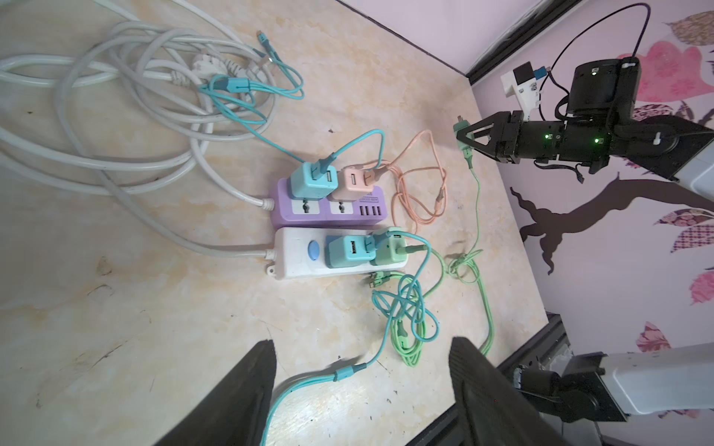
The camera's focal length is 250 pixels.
Query: the point at (264,194) further from lens than the point at (137,195)
Answer in JSON.
Result: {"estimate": true}
Query: If I'm looking through this camera, how far away is the white power strip at pixel (298,255)? [inches] Answer in JSON.
Result: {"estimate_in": 10.6}
Query: 7.8 in — is the point at (327,21) closer than that to the camera? Answer in JSON.
Result: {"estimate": false}
Query: Which of these two is further from the camera: the purple power strip at pixel (285,208), the point at (552,352)? Answer in JSON.
Result: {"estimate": "point at (552,352)"}
Query: how far away is the point at (141,62) from the camera in this shot
[inches] Answer in JSON.
Result: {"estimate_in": 9.3}
Query: What distance separates the point at (606,339) from the camera? [inches] Answer in JSON.
Result: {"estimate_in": 24.1}
Query: From the camera, how far is the point at (550,140)? [inches] Answer in JSON.
Result: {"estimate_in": 14.9}
